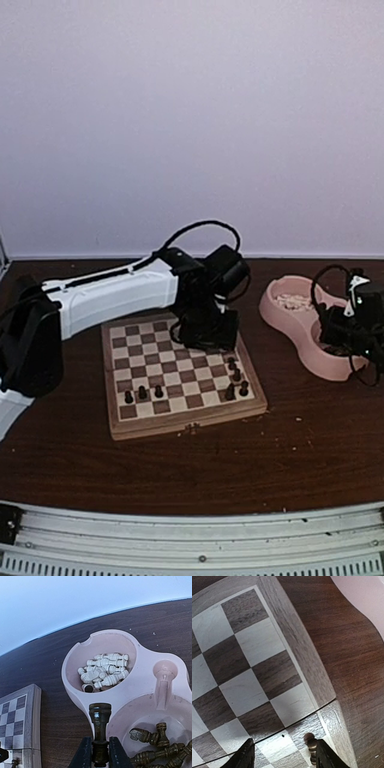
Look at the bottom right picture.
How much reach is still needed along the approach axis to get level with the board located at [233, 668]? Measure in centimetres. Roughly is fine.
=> 3
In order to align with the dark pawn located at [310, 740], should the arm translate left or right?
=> right
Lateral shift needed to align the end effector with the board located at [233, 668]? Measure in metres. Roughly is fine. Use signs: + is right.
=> -0.04
